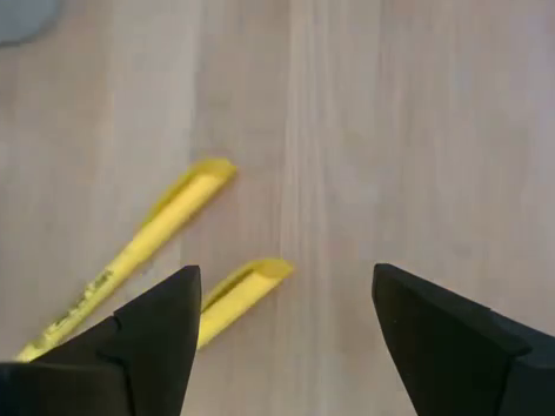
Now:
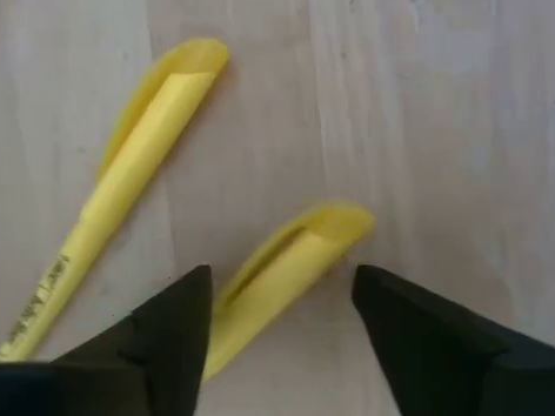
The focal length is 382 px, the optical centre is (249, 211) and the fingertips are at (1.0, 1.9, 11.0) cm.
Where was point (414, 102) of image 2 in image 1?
[336, 216]
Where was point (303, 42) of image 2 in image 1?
[279, 171]
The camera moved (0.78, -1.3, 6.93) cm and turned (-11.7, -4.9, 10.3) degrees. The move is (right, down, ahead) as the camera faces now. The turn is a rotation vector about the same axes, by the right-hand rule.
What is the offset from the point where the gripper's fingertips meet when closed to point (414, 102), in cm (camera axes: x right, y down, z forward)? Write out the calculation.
Same point in image 1: (336, 216)
Lens distortion: small
Corrected for the turn = (336, 216) rotated by (11.7, 4.9, -10.3) degrees = (366, 117)
Shift in x = 366 - 414 = -48 px
Pixels from centre = 366 - 249 = 117 px
Depth = (focal length * move right - pixels from centre * move ahead) / shift = (382 * 0.78 - 117 * 6.93) / (-48) = (297.96 - 810.81) / (-48) = -512.85 / (-48) = 10.7 cm
Right of the camera = (x - centre x) * depth / focal length = (414 - 249) * 10.7 / 382 = 4.6 cm
Down from the camera = (y - centre y) * depth / focal length = (102 - 211) * 10.7 / 382 = -3.1 cm
From the fingertips = (right, down, depth) - fingertips = (4.6, -3.1, 10.7) - (1.0, 1.9, 11.0) = (3.6, -5.0, -0.3) cm
Would closing now pinch that exact spot? no
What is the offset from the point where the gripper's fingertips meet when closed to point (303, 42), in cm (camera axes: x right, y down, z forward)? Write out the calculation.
Same point in image 1: (279, 171)
Lens distortion: small
Corrected for the turn = (279, 171) rotated by (11.7, 4.9, -10.3) degrees = (299, 81)
Shift in y = 81 - 42 = 39 px
Pixels from centre = 81 - 211 = -130 px
Depth = (focal length * move down - pixels from centre * move ahead) / shift = (382 * (-1.3) - (-130) * 6.93) / 39 = (-496.6 - (-900.9)) / 39 = 404.3 / 39 = 10.4 cm
Right of the camera = (x - centre x) * depth / focal length = (303 - 249) * 10.4 / 382 = 1.5 cm
Down from the camera = (y - centre y) * depth / focal length = (42 - 211) * 10.4 / 382 = -4.6 cm
From the fingertips = (right, down, depth) - fingertips = (1.5, -4.6, 10.4) - (1.0, 1.9, 11.0) = (0.5, -6.5, -0.6) cm
Would closing now pinch that exact spot? no
